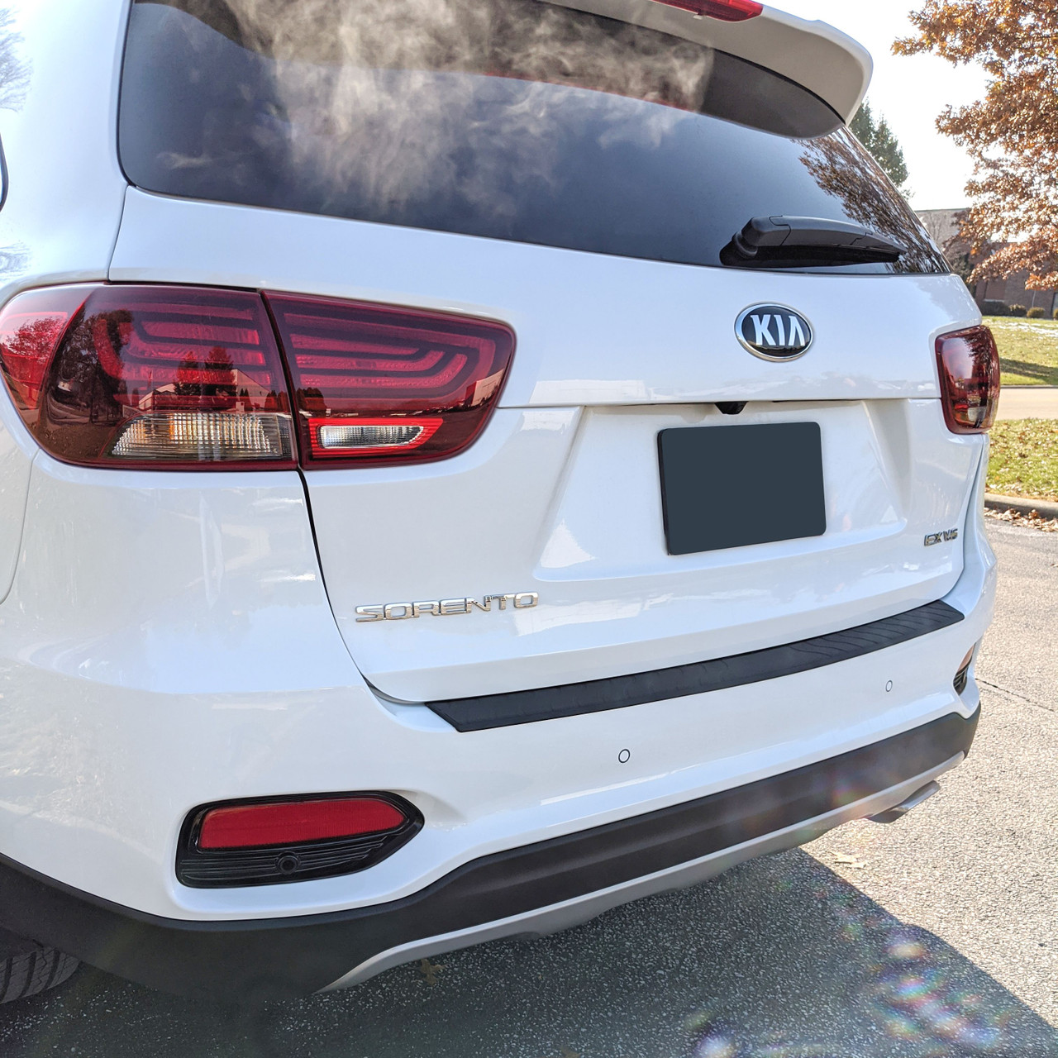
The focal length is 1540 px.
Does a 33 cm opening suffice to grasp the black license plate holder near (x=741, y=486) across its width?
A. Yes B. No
A
